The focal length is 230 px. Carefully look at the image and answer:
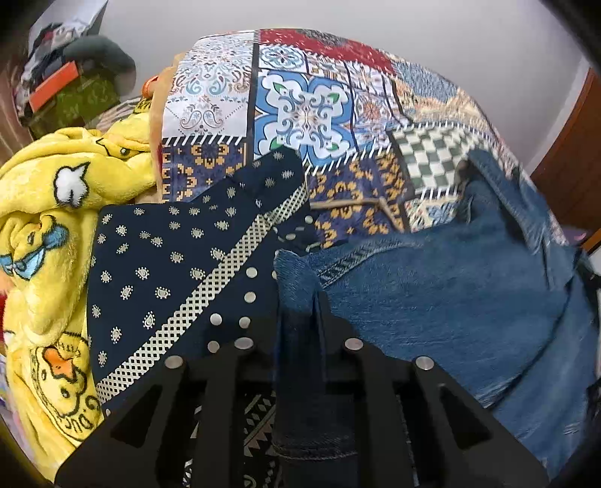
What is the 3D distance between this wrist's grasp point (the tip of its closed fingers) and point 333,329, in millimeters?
43

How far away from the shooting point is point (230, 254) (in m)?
0.166

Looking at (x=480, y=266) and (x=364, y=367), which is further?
(x=480, y=266)

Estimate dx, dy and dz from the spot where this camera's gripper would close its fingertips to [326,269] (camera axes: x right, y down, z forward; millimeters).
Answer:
(16, -18, 11)

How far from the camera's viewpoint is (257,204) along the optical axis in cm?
19.9

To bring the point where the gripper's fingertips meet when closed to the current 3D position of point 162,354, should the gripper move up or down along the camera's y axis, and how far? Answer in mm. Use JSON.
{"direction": "down", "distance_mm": 36}

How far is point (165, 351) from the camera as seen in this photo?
0.116 m

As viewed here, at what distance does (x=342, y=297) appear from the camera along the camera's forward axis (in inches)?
5.19

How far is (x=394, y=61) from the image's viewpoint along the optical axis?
31.4 centimetres

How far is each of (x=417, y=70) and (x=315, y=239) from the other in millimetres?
408

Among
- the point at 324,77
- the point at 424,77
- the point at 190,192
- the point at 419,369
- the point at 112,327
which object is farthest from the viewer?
the point at 424,77

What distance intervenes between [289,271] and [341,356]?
0.060 metres

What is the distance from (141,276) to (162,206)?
7.7 centimetres

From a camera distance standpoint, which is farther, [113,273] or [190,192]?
[190,192]

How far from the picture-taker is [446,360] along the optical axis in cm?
9.3

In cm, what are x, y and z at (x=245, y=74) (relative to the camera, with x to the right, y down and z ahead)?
(-6.7, -20.1, 21.8)

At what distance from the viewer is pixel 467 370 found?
0.284 feet

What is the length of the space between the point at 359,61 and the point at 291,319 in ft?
1.299

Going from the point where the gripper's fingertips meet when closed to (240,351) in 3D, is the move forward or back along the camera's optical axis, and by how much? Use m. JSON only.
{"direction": "back", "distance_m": 0.058}

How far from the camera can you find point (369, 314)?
0.402ft

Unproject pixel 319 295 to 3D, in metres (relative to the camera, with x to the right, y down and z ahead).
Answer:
(0.009, 0.027, 0.114)

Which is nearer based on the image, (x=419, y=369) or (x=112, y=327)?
(x=419, y=369)

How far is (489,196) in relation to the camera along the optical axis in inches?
5.79

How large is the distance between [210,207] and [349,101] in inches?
9.04

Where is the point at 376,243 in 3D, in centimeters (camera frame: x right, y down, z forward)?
(5.1, 0.0, 15.2)

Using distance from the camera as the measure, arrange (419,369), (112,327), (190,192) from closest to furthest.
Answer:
(419,369)
(112,327)
(190,192)

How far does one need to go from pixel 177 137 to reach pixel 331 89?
20.3 centimetres
